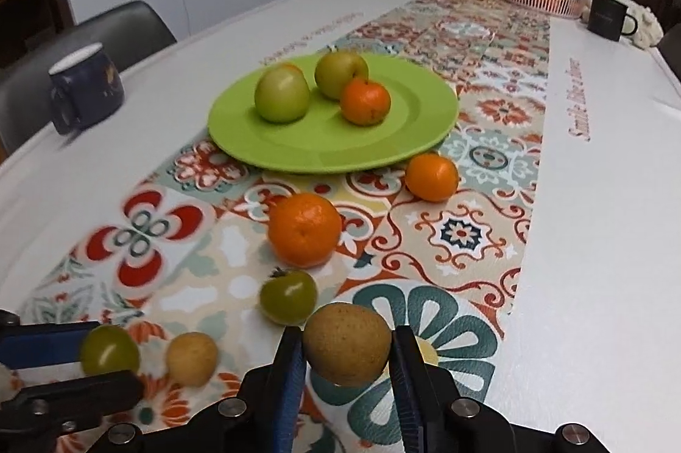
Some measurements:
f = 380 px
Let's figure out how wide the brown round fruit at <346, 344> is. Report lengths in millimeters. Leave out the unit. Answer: 25
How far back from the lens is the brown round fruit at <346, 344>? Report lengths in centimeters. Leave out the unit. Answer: 10.0
